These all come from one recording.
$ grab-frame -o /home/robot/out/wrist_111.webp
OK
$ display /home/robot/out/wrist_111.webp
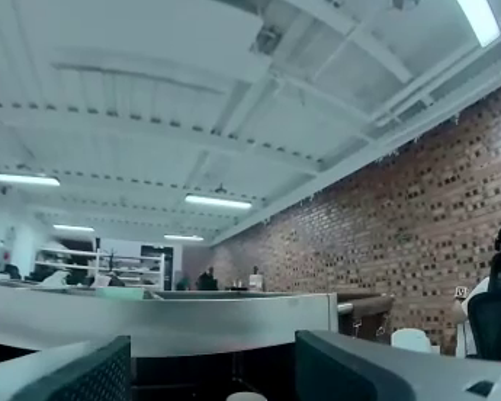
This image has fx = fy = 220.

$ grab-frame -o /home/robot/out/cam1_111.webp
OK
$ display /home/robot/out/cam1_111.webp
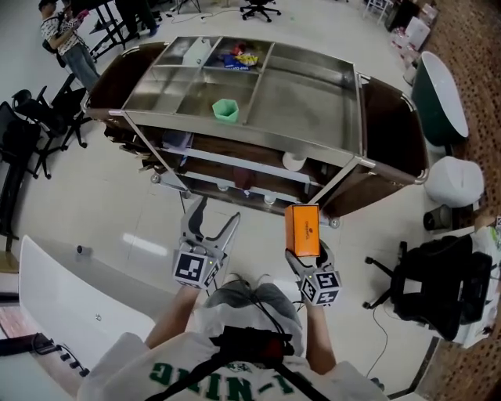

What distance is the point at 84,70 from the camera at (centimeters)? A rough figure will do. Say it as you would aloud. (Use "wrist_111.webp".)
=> One hundred thirty-four centimetres
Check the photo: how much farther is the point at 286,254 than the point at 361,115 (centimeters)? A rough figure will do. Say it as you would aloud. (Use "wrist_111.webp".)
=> One hundred eighty centimetres
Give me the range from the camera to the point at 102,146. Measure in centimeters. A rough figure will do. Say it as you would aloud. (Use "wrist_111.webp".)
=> Two hundred seventy-seven centimetres
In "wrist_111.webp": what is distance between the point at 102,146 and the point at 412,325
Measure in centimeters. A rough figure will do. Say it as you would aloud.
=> Four hundred fifty centimetres
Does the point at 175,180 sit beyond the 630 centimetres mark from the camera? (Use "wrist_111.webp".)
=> Nope
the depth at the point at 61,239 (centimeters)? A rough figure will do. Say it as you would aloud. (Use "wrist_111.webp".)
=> Three hundred eighty-six centimetres
